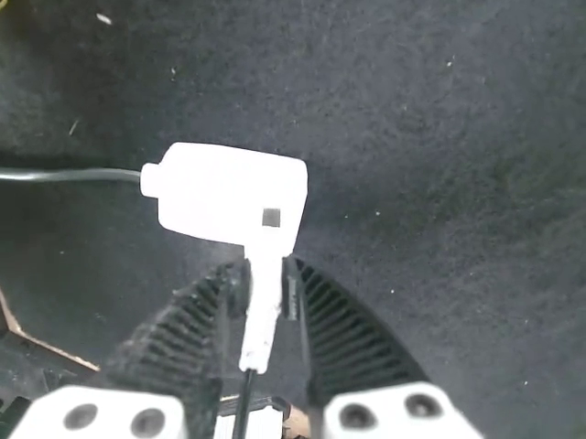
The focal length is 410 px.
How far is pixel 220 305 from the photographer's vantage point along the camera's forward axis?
107mm

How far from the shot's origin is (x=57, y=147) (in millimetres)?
150

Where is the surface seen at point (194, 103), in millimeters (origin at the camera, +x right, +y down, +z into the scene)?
(-31, -37, 138)

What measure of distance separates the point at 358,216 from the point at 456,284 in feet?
0.17

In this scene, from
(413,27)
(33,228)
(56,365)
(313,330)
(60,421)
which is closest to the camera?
(60,421)

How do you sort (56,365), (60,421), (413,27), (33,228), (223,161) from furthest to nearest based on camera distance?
(56,365) → (33,228) → (223,161) → (413,27) → (60,421)

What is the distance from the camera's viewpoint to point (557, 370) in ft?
0.64

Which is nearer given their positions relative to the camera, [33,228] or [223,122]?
[223,122]

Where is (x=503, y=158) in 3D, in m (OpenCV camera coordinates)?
(0.073, -0.019, 0.142)

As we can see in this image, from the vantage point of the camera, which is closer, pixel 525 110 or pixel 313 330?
pixel 313 330

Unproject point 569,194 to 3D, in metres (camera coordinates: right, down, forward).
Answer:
(0.099, -0.007, 0.147)

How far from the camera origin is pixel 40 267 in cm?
18.0

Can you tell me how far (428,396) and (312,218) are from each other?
3.52 inches

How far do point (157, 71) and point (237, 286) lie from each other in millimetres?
73

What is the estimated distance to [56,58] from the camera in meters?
0.13

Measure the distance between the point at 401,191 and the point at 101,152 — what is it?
0.11 metres

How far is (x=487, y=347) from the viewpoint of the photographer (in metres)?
0.19

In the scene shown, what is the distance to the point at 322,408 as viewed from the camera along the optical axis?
77 millimetres

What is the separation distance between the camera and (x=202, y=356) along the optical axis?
90 millimetres

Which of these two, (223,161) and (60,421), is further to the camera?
(223,161)

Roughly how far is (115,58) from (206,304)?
84 millimetres

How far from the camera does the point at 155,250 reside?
0.17 meters

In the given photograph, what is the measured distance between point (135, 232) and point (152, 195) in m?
0.03
